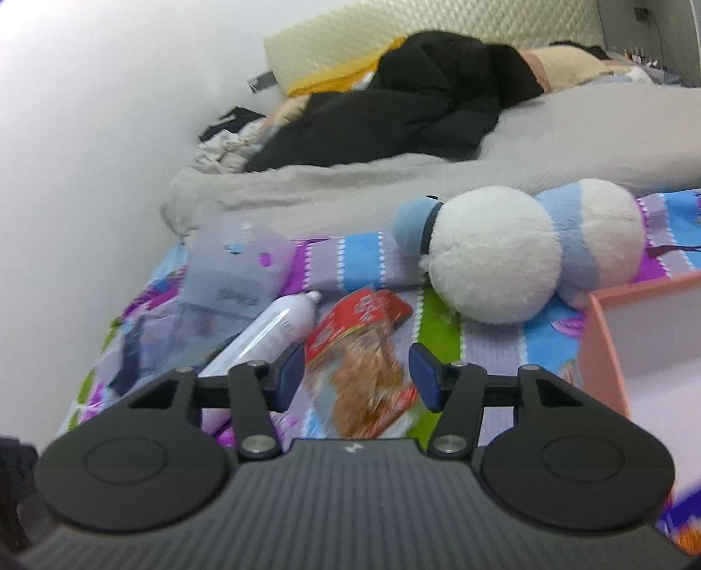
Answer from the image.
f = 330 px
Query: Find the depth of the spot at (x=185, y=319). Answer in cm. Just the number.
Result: 32.7
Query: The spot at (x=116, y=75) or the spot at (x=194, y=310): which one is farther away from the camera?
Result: spot at (x=116, y=75)
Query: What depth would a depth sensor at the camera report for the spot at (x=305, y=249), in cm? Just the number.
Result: 44.4
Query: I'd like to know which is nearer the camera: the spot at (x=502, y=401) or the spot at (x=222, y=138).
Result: spot at (x=502, y=401)
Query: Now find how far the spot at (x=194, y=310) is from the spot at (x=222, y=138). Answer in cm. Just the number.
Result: 149.1
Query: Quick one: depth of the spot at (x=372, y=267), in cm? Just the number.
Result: 40.3
